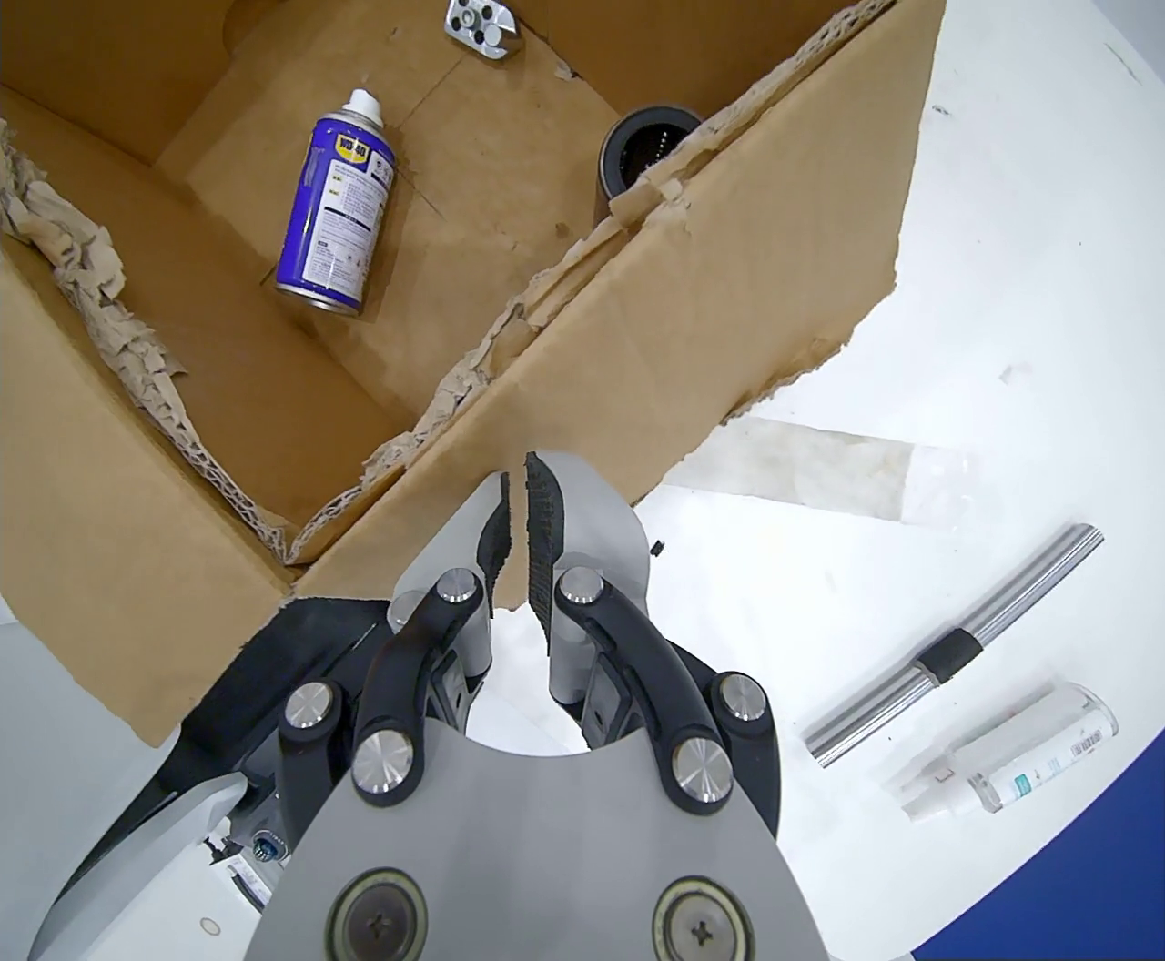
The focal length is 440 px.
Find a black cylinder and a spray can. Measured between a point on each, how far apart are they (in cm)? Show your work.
Black cylinder: pixel (638, 150), depth ~ 18.8 cm
Spray can: pixel (337, 209), depth ~ 22.6 cm
Gap in the image plane ~ 15.1 cm
Depth gap = 22.6 - 18.8 = 3.8 cm
Straight-line distance = sqrt(gap in the image plane**2 + depth gap**2) = sqrt(15.1**2 + 3.8**2) = 15.6 cm
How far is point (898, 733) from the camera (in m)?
0.273
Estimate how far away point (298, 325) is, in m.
0.273
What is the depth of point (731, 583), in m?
0.272
